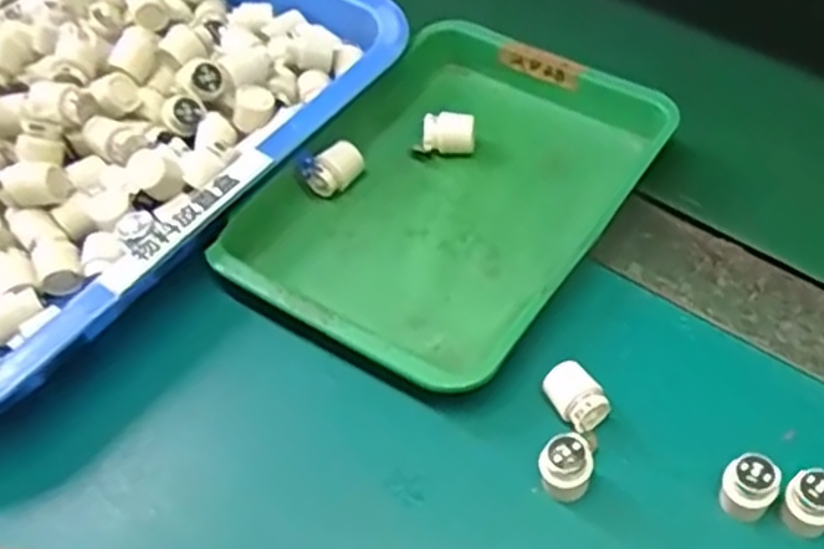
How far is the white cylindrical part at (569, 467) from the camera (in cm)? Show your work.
Opposite edges: (566, 432), (566, 503)
Physical size ≈ 2.9 cm
Size in pixels = 503 - 432 = 71 px
Focal length ≈ 840 px
Distance from the camera = focal length × physical size / size in pixels = 840 × 2.9 / 71 = 34.3 cm
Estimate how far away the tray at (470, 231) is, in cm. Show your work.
Opposite edges: (550, 52), (333, 341)
Physical size ≈ 19.0 cm
Size in pixels = √((550 - 333)² + (341 - 52)²) = 361 px
Distance from the camera = focal length × physical size / size in pixels = 840 × 19.0 / 361 = 44.2 cm
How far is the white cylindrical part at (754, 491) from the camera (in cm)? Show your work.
Opposite edges: (750, 452), (750, 522)
Physical size ≈ 2.8 cm
Size in pixels = 522 - 452 = 70 px
Distance from the camera = focal length × physical size / size in pixels = 840 × 2.8 / 70 = 33.6 cm
